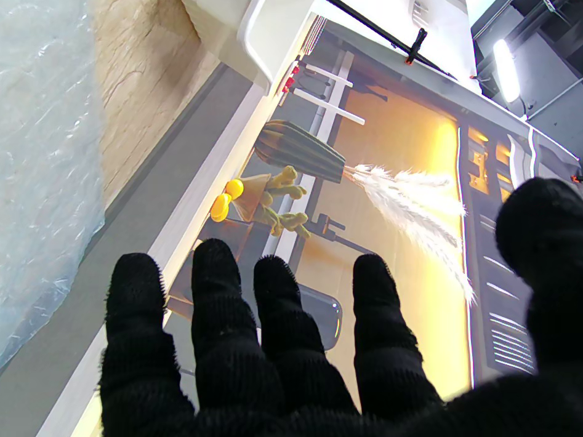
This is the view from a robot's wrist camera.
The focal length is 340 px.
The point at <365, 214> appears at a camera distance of 66 centimetres.
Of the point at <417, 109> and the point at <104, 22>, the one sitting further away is the point at <417, 109>.
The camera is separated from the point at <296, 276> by 54 centimetres.
